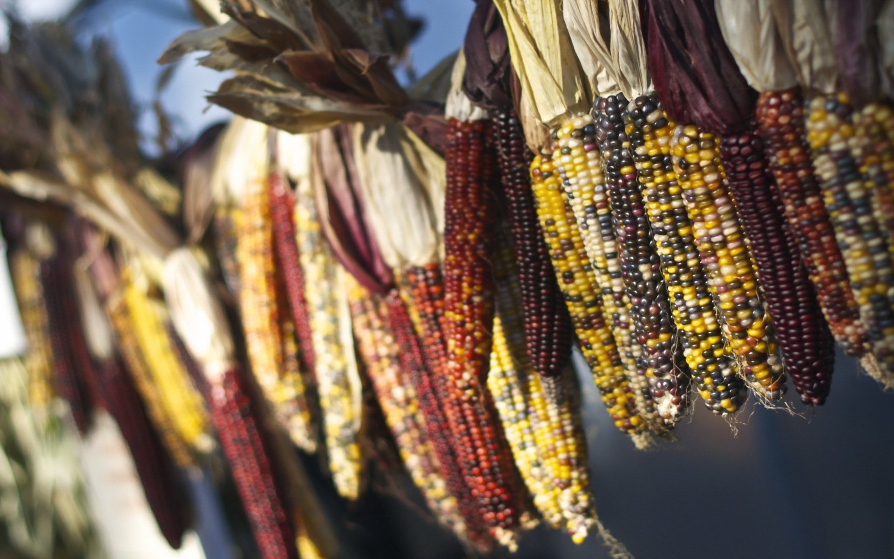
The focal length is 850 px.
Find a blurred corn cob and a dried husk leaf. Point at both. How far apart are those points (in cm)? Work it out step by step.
Blurred corn cob: at (475, 325), depth ≈ 37.5 cm
Dried husk leaf: at (395, 198), depth ≈ 41.4 cm
Difference across the image ≈ 7.1 cm
Depth difference = 41.4 - 37.5 = 3.9 cm
Straight-line distance = √(difference across the image² + depth difference²) = √(7.1² + 3.9²) = 8.1 cm
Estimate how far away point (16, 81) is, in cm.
58.3
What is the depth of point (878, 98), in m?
0.263
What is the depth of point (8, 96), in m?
0.578
